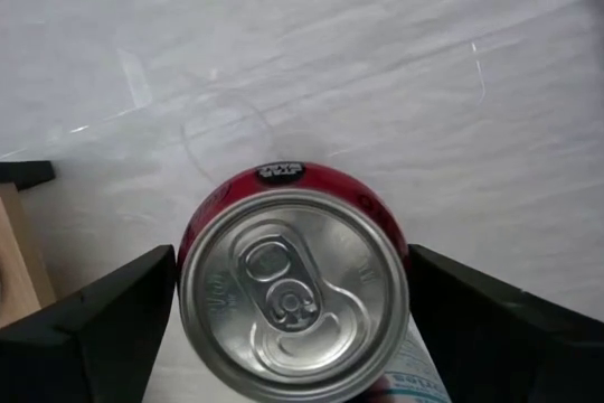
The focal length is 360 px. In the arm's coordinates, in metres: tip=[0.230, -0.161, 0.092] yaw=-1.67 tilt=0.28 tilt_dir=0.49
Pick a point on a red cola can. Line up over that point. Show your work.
Red cola can: at (293, 253)
Where the gripper would land: (294, 263)
Offset right in the picture ≈ 0.002 m
Offset up in the picture ≈ 0.010 m
Picture right, in the arm's axes = (cos(yaw), sin(yaw)) = (cos(-1.67), sin(-1.67)) = (-0.099, -0.995)
Picture up, in the arm's axes = (-sin(yaw), cos(yaw)) = (0.995, -0.099)
Move = offset right × picture right + offset up × picture up = 0.002 × (-0.099, -0.995) + 0.010 × (0.995, -0.099) = (0.010, -0.003) m
Goal = tip + move = (0.230, -0.161) + (0.010, -0.003) = (0.240, -0.164) m
Distance to move = √(0.010² + (-0.003)²) = 0.010 m
Lined up before the move (within 0.02 m)? 0.010 < 0.02, so yes
